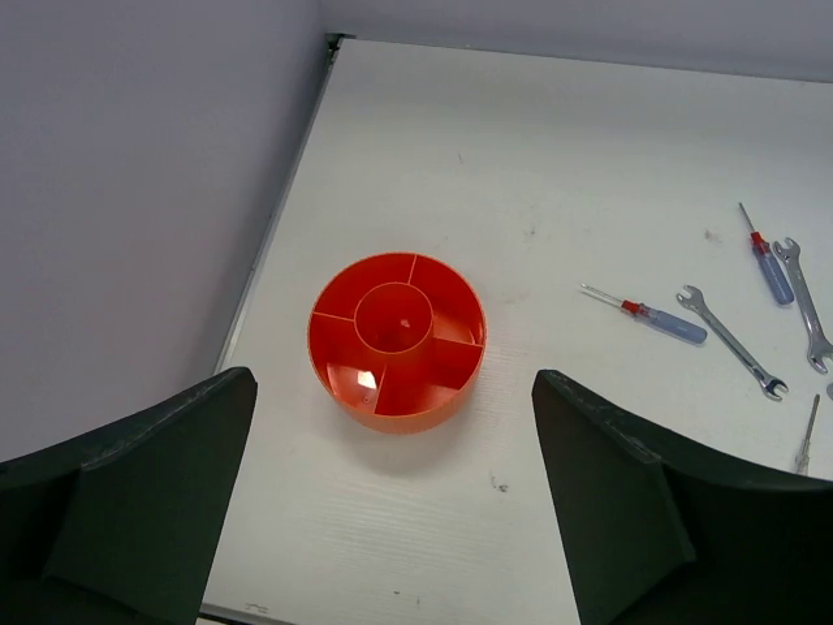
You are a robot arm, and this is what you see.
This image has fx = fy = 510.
Forward gap along the gripper's pointing direction between gripper tips and the round orange tub located at x=397, y=322 (centimeters)?
Answer: 19.9 centimetres
